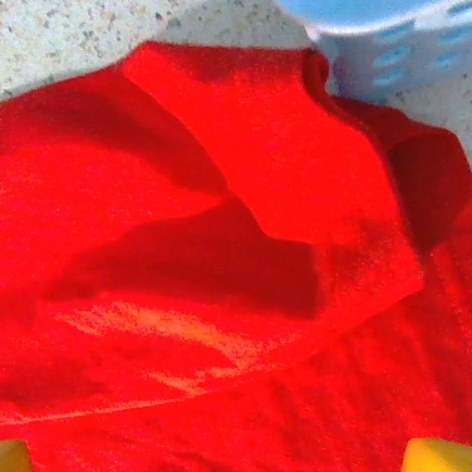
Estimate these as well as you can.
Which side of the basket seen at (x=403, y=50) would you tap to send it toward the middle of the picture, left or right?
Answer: right
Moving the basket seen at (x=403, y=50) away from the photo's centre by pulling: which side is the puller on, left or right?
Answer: right
